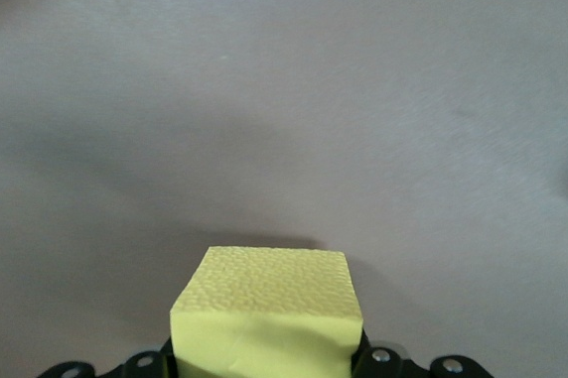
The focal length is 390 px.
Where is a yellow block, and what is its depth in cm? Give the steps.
Pixel: (266, 320)
Edges: (171, 330), (360, 330)
Apparent span = 360 - 171 = 189 px
Actual span ≈ 5.7 cm
Depth = focal length × actual span / apparent span = 390 × 5.7 / 189 = 11.8 cm
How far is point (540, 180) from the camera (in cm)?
18.5
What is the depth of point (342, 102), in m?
0.18
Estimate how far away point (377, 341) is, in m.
0.20
